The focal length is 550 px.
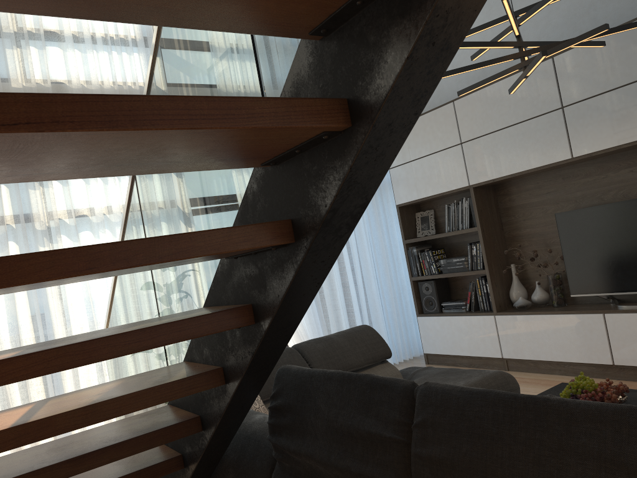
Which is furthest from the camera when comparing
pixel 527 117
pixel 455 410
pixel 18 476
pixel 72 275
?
pixel 527 117

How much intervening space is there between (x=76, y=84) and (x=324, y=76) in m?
4.11

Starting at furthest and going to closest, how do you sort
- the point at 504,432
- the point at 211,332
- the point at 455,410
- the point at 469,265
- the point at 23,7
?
the point at 469,265 > the point at 211,332 > the point at 455,410 > the point at 504,432 > the point at 23,7

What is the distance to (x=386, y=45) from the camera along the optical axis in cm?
87

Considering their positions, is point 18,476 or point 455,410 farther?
point 18,476

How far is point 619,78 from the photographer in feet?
12.5

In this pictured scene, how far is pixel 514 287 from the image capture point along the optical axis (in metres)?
4.94

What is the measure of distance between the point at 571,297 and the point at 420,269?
1.50m

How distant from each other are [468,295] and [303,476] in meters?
3.98

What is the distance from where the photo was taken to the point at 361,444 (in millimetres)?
1319

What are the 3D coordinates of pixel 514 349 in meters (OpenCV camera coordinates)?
(1.71, 0.96, 4.81)

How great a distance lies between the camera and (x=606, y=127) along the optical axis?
391 cm

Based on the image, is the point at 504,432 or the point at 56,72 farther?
the point at 56,72

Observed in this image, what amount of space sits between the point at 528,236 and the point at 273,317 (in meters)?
4.15

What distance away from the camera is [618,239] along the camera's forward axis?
4145 millimetres

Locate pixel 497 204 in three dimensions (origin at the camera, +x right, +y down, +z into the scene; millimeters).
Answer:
(1672, -322, 5139)

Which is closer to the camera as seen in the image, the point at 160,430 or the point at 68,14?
the point at 68,14

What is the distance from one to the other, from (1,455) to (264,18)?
13.7ft

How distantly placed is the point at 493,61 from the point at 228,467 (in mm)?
2203

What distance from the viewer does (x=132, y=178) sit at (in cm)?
217

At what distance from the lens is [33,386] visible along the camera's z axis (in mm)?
4161

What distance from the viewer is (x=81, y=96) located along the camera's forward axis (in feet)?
2.35

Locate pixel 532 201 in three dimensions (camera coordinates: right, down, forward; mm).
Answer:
(1883, -331, 4848)
